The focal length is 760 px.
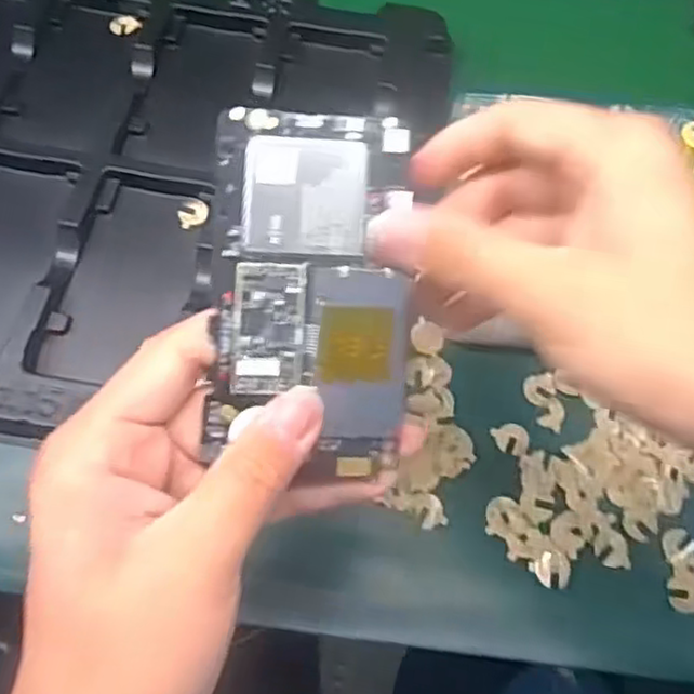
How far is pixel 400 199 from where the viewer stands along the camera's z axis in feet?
0.868

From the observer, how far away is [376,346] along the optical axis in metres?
0.267

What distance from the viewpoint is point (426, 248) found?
0.248 metres

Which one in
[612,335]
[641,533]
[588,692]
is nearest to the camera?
[612,335]

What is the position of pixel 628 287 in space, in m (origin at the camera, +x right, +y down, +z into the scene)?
(0.083, -0.018, 0.221)

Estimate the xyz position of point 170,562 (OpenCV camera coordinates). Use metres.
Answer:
(-0.051, 0.061, 0.235)

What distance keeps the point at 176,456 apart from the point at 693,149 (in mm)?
346

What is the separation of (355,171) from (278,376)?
0.076m

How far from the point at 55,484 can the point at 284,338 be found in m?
0.083

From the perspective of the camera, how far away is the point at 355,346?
26.6cm

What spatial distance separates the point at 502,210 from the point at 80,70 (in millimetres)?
355

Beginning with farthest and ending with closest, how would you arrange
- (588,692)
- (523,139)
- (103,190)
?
(588,692) > (103,190) > (523,139)

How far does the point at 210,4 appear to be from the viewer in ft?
1.689

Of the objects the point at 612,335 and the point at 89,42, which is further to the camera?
the point at 89,42

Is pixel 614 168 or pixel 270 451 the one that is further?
pixel 270 451

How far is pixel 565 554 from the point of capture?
1.313 feet

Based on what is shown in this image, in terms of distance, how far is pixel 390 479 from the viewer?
0.896 feet

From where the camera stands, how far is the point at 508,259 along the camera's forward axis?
237 millimetres

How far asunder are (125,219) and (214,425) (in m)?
0.243

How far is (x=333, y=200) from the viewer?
10.31 inches

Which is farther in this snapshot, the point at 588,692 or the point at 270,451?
the point at 588,692

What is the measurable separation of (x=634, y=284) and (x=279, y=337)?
118 millimetres

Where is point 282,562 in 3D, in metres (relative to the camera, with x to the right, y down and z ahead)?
(-0.035, 0.118, 0.448)
